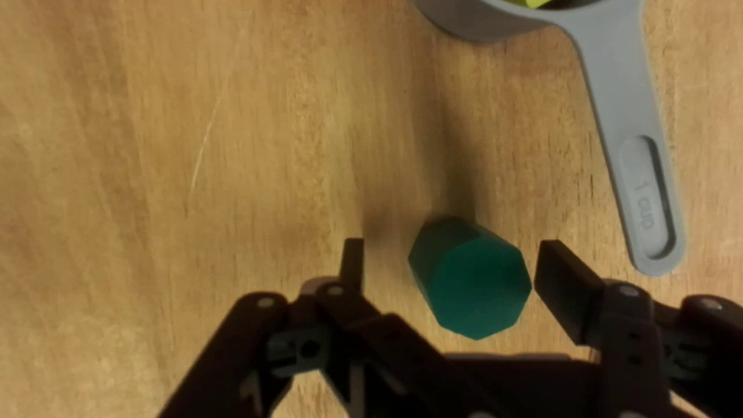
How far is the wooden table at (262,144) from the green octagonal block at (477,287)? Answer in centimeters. 10 cm
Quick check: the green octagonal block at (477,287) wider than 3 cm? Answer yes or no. yes
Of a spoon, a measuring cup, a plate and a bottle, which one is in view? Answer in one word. Cup
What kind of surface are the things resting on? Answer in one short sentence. They are resting on a light brown wooden surface.
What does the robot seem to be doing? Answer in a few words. Reaching to grasp a green block
